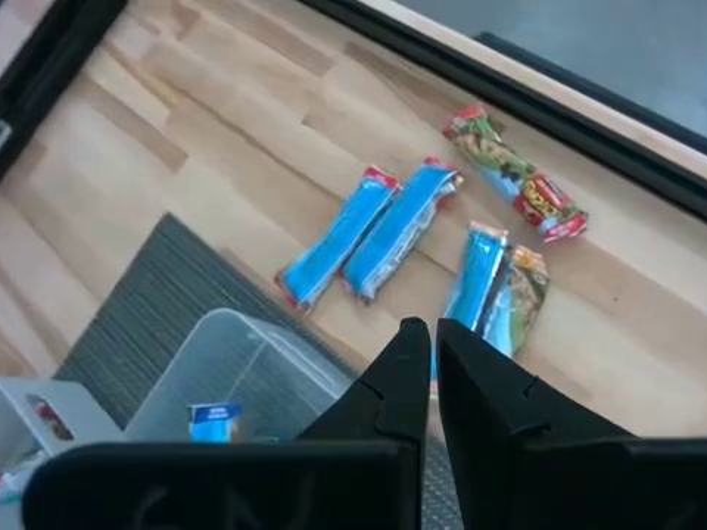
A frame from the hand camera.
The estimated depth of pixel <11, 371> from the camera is 20.2 inches.
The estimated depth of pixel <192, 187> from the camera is 18.7 inches.
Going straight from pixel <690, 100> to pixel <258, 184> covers 44.5 inches.
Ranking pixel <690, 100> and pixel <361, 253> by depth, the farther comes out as pixel <690, 100>.
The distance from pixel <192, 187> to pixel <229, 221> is 2.3 inches.
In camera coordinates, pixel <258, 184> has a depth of 17.6 inches.
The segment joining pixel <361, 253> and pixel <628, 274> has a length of 7.7 inches.
